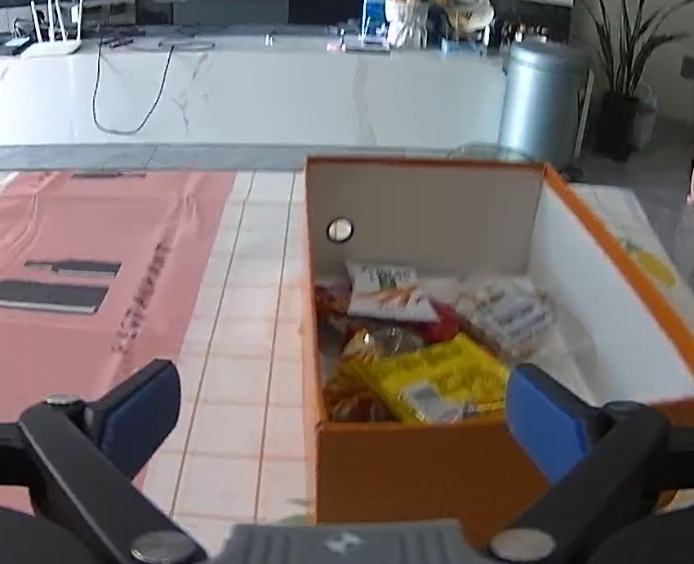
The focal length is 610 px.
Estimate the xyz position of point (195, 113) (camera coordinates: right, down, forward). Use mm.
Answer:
(-467, -511, 1795)

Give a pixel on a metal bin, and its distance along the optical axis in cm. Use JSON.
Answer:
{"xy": [542, 101], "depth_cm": 161.4}

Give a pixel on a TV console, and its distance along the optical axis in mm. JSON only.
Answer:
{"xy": [192, 92], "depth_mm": 1757}

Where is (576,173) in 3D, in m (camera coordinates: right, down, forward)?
(0.700, -0.321, 1.753)

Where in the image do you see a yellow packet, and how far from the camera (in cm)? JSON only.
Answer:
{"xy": [437, 379], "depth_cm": 31.8}

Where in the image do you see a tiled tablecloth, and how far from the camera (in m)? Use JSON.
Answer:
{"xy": [241, 297], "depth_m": 0.510}

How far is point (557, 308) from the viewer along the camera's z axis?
0.495m

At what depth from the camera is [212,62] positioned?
171.3 centimetres

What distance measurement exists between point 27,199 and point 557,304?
57.4cm

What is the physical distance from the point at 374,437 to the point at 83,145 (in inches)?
72.64

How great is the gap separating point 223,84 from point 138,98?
0.273m

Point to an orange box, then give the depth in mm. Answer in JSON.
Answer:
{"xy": [404, 467], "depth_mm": 264}

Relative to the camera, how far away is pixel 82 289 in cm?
50.3

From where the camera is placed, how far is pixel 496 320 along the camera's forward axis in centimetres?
43.2

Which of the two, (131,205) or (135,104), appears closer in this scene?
(131,205)

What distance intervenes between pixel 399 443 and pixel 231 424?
169 millimetres

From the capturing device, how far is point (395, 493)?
27.4 cm

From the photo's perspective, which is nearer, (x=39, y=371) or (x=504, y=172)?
(x=39, y=371)

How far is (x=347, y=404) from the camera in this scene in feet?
1.042

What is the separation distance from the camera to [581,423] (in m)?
0.096

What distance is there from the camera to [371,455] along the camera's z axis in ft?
0.848

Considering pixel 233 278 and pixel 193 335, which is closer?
pixel 193 335
